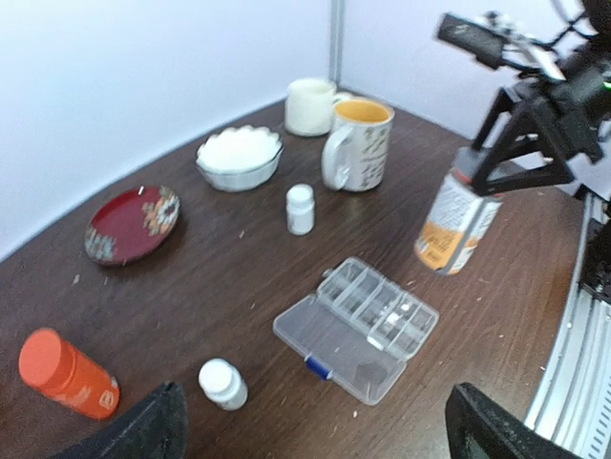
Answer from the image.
- Horizontal alignment with the orange bottle at x=53, y=367 requires moving which way, left or right?
(A) left (B) right
- A
- What's the fingertip-to-target distance if the target is the small white bottle at x=221, y=382?
(A) 0.286 meters (B) 0.065 meters (C) 0.174 meters (D) 0.107 meters
- C
- How far ahead of the fingertips, along the gripper's axis, is the orange bottle at x=53, y=367?
(A) 0.061 meters (B) 0.086 meters
- A
